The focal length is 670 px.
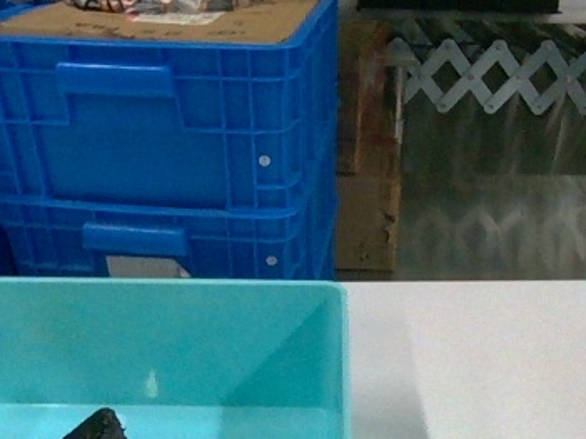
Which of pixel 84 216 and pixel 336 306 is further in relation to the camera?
pixel 84 216

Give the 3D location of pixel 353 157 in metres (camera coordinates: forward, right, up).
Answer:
(1.061, 0.095, 0.096)

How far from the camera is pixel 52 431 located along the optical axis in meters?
0.449

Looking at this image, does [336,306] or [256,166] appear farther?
[256,166]

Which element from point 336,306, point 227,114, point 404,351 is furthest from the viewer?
point 227,114

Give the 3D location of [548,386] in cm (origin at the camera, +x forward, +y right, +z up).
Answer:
(48.7, 19.2, -12.6)

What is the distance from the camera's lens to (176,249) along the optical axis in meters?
0.666

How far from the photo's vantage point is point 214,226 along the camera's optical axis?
2.160ft

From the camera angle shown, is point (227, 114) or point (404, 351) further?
point (227, 114)

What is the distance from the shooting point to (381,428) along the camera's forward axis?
17.54 inches

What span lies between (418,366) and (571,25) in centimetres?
132.2

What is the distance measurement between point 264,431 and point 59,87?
0.361 meters

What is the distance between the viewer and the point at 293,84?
24.36 inches

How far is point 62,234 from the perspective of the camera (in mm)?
696

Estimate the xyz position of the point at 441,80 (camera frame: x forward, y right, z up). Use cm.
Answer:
(151.4, 33.5, 31.1)

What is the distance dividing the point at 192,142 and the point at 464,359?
312 millimetres

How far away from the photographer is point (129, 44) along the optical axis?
600 mm

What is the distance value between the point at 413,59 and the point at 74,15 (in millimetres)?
868

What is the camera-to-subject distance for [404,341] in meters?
0.535

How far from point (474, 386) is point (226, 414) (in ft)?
0.602

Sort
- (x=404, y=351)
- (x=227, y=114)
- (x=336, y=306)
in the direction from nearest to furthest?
(x=336, y=306) < (x=404, y=351) < (x=227, y=114)

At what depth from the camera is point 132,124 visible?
63.3 centimetres

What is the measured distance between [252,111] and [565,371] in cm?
34.3
